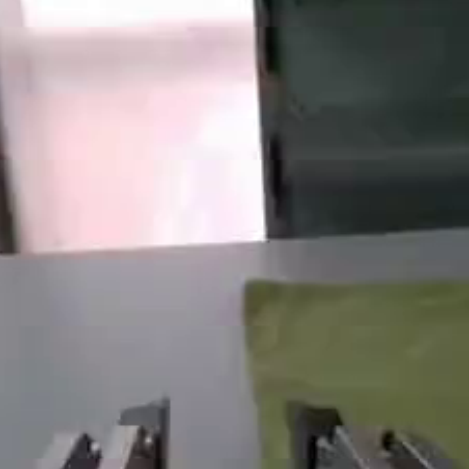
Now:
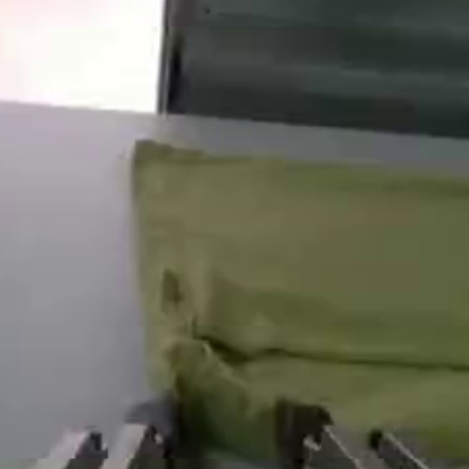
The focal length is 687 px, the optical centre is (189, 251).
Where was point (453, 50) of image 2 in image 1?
out of view
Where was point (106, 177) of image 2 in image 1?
[222, 327]
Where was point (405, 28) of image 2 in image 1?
out of view
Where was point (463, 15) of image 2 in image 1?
out of view
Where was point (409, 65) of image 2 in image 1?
out of view
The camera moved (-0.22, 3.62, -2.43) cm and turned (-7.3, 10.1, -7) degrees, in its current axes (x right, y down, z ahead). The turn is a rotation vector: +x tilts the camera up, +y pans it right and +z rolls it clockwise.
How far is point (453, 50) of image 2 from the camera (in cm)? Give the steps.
Match in image 1: out of view, so can't triangulate
Depth ≈ 128.6 cm
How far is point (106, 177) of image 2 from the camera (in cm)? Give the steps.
Match in image 1: (222, 327)
Lens distortion: small
With the camera's turn undone = (222, 327) rotated by (7.3, -10.1, 7) degrees = (96, 235)
Parallax in y = 235 − 177 = 58 px
Pixels from centre = 235 − 251 = -16 px
Depth = (focal length × move down − pixels from centre × move ahead) / parallax = (687 × 3.62 − (-16) × (-2.43)) / 58 = (2486.94 − 38.88) / 58 = 2448.06 / 58 = 42.2 cm
